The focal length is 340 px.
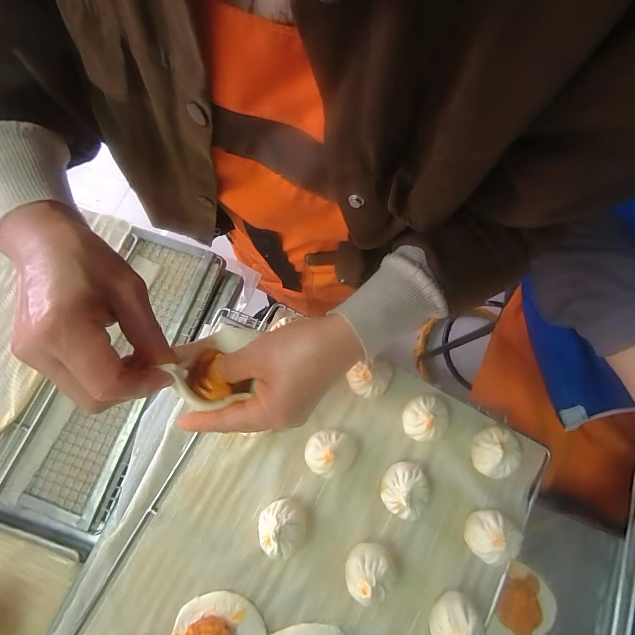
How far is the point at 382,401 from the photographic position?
44.9cm

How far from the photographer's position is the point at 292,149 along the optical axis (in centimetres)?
22.8

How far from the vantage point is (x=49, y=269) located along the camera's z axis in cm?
19.1

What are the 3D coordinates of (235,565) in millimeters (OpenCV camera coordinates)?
(-93, 281, 390)

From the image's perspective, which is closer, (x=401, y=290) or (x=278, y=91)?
(x=278, y=91)

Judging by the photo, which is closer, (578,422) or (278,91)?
(278,91)

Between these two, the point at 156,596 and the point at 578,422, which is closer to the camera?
the point at 156,596

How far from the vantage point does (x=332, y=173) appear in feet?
0.68

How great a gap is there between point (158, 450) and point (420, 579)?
0.35m

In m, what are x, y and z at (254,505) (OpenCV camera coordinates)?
(-0.074, 0.220, 0.402)

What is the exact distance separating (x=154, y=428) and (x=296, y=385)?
316 mm

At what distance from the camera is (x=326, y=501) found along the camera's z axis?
1.324 ft

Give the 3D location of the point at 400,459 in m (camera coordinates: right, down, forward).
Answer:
(0.100, 0.171, 0.415)

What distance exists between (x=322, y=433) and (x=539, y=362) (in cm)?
35.8

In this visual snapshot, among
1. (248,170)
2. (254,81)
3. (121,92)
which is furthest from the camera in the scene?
(248,170)

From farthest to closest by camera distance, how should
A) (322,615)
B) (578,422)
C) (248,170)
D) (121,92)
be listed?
(578,422) → (322,615) → (248,170) → (121,92)

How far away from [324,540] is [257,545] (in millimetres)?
77

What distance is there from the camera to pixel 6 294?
1.573 ft

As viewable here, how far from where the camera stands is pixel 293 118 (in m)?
0.21

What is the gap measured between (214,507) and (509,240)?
0.41m

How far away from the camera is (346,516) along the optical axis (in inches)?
15.76

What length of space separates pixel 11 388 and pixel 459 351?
3.336ft

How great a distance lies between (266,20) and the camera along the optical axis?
0.524 feet
